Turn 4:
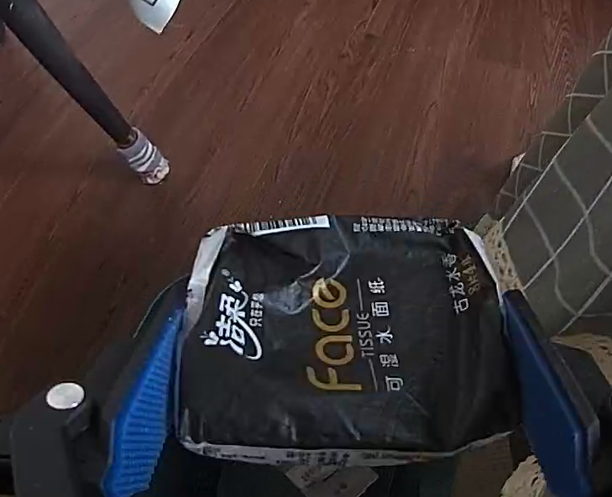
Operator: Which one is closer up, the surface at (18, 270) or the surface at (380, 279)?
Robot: The surface at (380, 279).
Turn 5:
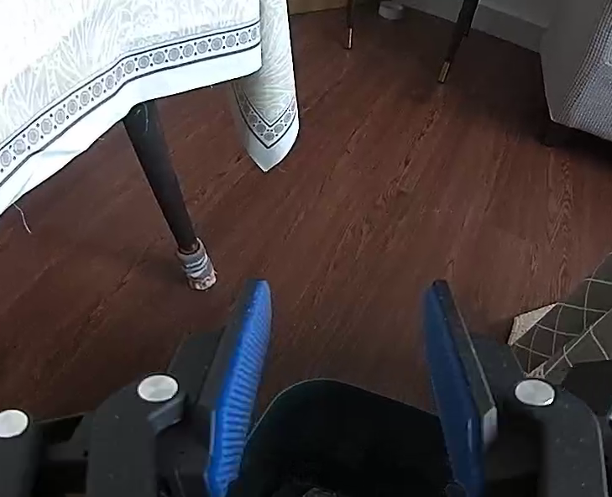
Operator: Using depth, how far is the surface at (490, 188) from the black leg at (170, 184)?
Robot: 71.0 centimeters.
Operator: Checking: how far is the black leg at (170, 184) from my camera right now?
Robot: 66.0 centimeters.
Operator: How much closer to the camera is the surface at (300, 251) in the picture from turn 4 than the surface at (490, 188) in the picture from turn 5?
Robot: 94.9 centimeters.
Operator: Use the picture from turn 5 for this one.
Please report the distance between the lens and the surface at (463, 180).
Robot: 107.9 centimeters.
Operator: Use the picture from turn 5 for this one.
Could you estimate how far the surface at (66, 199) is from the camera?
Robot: 92.1 centimeters.
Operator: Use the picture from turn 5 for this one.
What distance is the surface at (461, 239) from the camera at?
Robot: 96.0 centimeters.
